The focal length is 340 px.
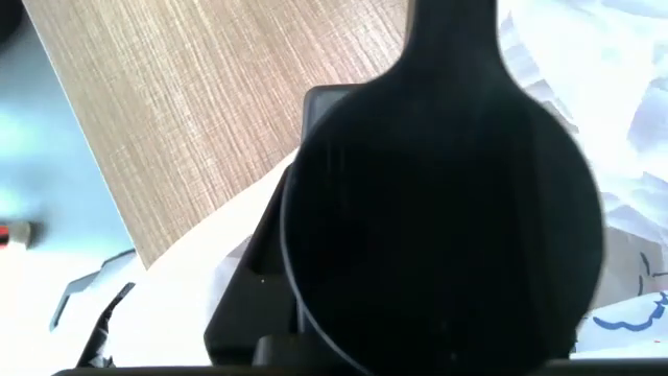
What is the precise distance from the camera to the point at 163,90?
27.3cm

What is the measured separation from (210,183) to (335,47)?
143mm

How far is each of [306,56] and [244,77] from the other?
0.167ft

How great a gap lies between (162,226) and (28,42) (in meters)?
1.27

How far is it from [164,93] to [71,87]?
3.23 inches

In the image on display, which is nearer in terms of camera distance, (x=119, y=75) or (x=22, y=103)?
(x=119, y=75)

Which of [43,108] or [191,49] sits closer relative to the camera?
[191,49]

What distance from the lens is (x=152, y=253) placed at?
0.874 feet

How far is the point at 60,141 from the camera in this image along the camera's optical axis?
41.80 inches

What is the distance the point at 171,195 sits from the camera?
0.880ft

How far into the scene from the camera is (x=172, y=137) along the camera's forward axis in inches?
10.65

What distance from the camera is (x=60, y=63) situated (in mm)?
282

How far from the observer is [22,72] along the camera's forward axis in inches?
42.65

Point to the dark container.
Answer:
(438, 220)

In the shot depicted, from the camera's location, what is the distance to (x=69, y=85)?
11.04 inches

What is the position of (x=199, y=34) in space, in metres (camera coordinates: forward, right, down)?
(0.271, -0.105, -0.121)

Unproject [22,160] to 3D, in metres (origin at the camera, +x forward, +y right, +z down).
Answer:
(1.071, -0.977, -0.083)
